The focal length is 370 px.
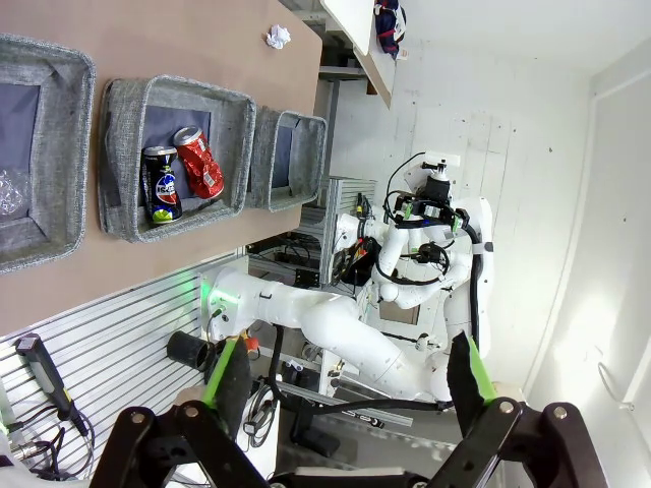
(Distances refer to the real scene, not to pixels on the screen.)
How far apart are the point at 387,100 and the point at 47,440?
286.3 cm

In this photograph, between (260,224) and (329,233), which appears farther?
(329,233)

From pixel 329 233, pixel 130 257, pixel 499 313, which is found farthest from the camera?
pixel 499 313

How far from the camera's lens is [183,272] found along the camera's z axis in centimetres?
87.8

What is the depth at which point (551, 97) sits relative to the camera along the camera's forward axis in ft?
9.25

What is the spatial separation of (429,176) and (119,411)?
2.894ft

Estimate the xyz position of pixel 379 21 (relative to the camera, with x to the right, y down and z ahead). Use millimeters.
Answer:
(332, -1527, 2120)

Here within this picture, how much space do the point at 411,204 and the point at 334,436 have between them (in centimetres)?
293.2

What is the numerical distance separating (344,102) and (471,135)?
131.2 cm

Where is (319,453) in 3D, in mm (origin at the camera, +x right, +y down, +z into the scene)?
(-95, 1859, 3004)

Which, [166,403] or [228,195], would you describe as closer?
[228,195]

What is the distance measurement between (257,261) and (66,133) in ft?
6.28

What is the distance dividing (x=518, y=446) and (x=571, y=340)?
3.19m

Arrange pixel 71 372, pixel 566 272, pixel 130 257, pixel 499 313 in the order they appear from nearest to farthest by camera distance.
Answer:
pixel 130 257 → pixel 71 372 → pixel 566 272 → pixel 499 313

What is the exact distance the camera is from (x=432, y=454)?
319.8cm

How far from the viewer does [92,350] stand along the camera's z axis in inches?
24.13

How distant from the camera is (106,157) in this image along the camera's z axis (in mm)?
407

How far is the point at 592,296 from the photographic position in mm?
2322

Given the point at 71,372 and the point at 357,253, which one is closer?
the point at 71,372

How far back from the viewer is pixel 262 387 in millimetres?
1191

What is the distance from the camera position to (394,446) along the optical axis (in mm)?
3279

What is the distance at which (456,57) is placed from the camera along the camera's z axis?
121.38 inches

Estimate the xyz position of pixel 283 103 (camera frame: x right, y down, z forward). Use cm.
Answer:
(-12.0, -37.5, 88.4)
